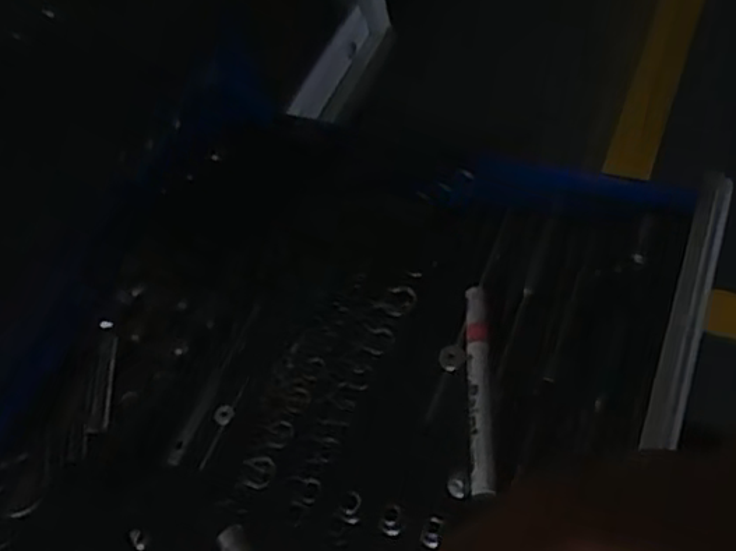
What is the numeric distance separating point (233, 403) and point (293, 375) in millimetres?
42

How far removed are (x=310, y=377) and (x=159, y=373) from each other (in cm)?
10.5

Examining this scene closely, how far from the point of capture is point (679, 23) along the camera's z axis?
1.15 m

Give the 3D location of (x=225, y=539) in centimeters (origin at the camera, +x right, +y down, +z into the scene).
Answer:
(-8.1, 15.3, 49.2)

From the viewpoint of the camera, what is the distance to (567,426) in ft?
1.64

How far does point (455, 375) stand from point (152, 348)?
207 mm

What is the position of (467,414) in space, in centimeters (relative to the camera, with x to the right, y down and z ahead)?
(6.1, 8.5, 49.9)

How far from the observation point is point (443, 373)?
531 millimetres

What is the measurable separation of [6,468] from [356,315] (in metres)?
0.23

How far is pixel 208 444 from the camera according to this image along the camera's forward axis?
21.06 inches

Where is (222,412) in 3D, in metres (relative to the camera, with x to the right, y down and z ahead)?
(-0.091, 0.088, 0.547)

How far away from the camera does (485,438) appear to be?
0.49 meters

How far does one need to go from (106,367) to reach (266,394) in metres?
0.11

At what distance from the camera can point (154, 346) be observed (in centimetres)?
58.5

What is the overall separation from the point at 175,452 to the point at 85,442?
56mm

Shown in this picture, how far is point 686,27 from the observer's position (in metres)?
1.16

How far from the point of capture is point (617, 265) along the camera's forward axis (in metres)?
0.56

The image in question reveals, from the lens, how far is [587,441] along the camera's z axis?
0.49m
